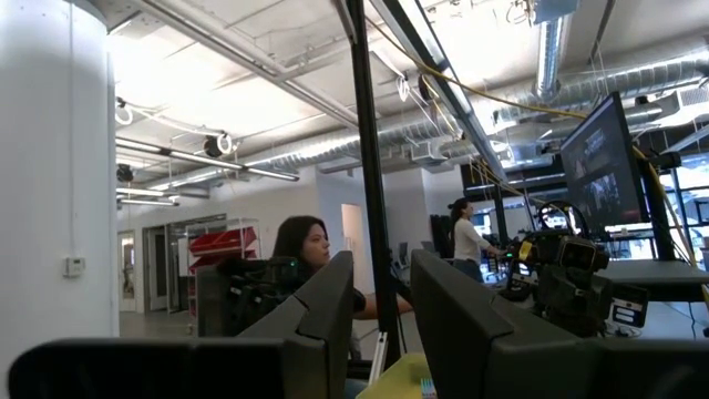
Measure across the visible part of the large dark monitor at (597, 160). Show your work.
Physical size ≈ 36.1 cm
Edge pixels: (587, 118), (614, 224)
Size in the image = √((614 - 587)² + (224 - 118)²) = 109 px
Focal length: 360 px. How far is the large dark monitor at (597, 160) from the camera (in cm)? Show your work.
Distance from the camera = focal length × physical size / size in the image = 360 × 36.1 / 109 = 119.2 cm
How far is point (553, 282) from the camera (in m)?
0.533
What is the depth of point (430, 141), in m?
5.341
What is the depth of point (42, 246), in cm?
190.8
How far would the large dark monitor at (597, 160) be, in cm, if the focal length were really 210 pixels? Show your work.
Distance from the camera = focal length × physical size / size in the image = 210 × 36.1 / 109 = 69.6 cm
